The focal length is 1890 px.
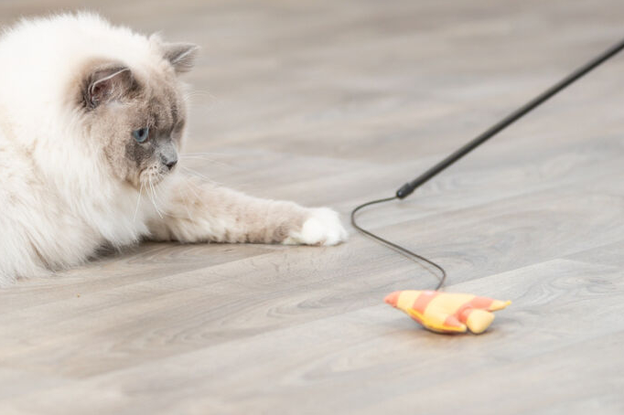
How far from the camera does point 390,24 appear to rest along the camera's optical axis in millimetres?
3667

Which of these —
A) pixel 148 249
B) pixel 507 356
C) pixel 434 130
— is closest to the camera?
pixel 507 356

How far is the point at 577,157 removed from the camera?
99.3 inches

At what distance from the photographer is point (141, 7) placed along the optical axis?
3783 millimetres

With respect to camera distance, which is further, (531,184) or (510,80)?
(510,80)

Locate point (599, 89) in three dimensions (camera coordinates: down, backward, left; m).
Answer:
(-0.19, -3.03, -0.46)

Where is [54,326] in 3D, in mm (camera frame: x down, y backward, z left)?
(109, -1722, 235)

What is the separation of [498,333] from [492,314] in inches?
0.7

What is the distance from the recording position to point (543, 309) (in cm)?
182

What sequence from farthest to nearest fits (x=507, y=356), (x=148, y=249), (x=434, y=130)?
1. (x=434, y=130)
2. (x=148, y=249)
3. (x=507, y=356)

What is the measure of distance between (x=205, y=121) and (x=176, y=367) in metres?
1.10

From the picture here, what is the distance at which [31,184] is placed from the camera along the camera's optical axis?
73.4 inches

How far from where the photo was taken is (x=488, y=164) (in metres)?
2.48

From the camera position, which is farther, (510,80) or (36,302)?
(510,80)

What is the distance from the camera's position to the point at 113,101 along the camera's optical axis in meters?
1.83

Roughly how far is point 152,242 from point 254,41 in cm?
141

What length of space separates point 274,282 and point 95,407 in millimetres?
422

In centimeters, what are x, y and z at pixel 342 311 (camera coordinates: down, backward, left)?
(10, -179, -3)

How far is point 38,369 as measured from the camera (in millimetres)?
1592

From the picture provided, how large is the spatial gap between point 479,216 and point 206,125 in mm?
586

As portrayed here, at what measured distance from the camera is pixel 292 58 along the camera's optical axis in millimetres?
3264

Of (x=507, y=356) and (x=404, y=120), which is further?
(x=404, y=120)

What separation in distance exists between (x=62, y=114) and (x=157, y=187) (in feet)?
0.46
